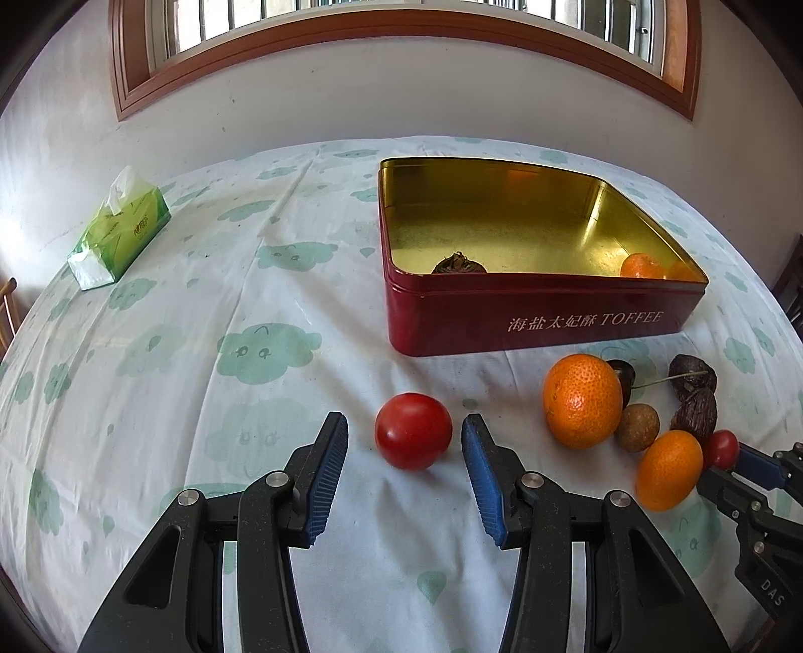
**Question:** Set the gripper width for the glossy red tomato near (414, 425): how wide is it?
**Answer:** That'd be about 0.030 m.

**Question:** Of the small orange near (642, 266) and the glossy red tomato near (414, 425), which lies nearer to the camera?
**Answer:** The glossy red tomato.

